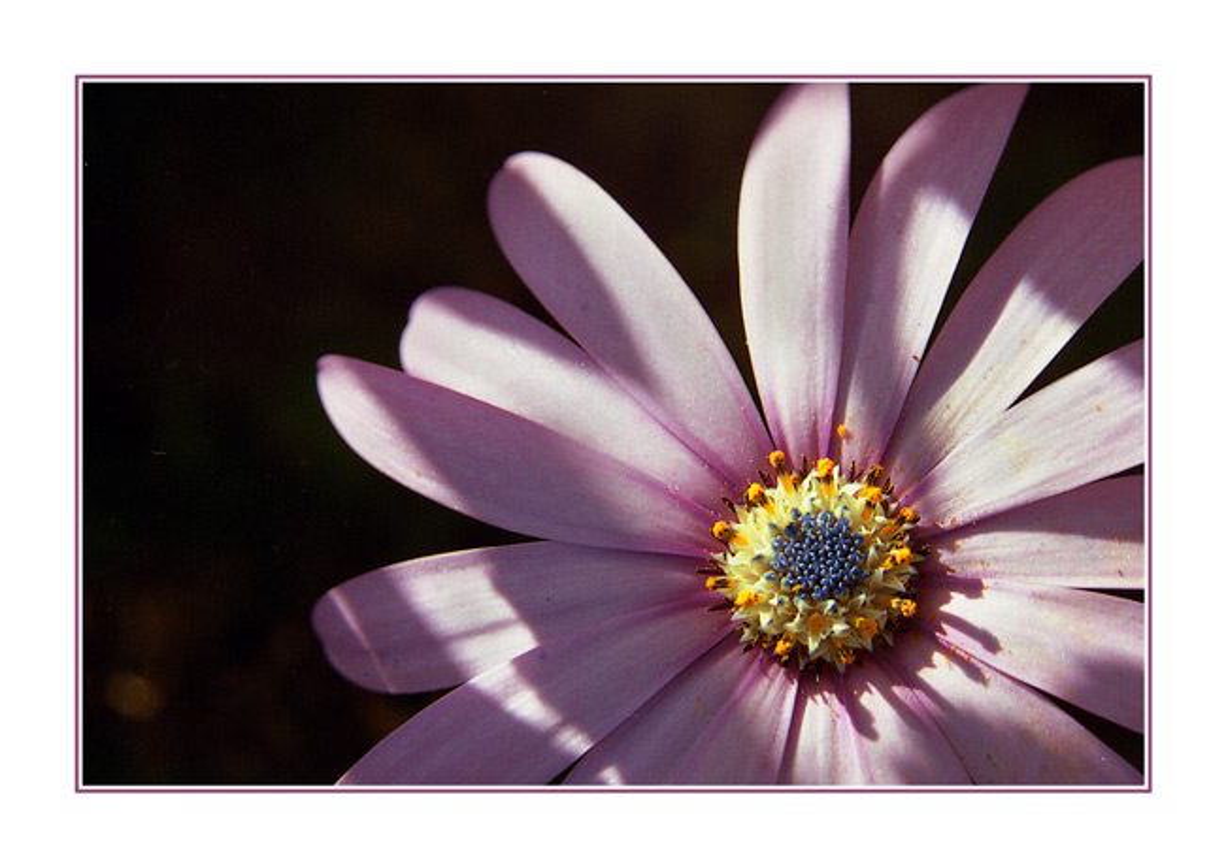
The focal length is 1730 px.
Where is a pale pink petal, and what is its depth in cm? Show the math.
Pixel: (504, 466)
Opposite edges: (319, 391), (708, 545)
Apparent size = √((708 - 319)² + (545 - 391)²) = 418 px
True size ≈ 3.3 cm
Depth = focal length · true size / apparent size = 1730 · 3.3 / 418 = 13.7 cm
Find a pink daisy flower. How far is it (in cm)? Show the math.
Pixel: (774, 519)
Opposite edges: (315, 609), (1142, 389)
Apparent size = √((1142 - 315)² + (609 - 389)²) = 856 px
True size ≈ 6.7 cm
Depth = focal length · true size / apparent size = 1730 · 6.7 / 856 = 13.5 cm
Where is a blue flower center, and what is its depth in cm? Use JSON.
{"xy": [817, 556], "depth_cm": 13.6}
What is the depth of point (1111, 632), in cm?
13.2
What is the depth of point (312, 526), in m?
0.147
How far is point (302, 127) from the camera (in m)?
0.141
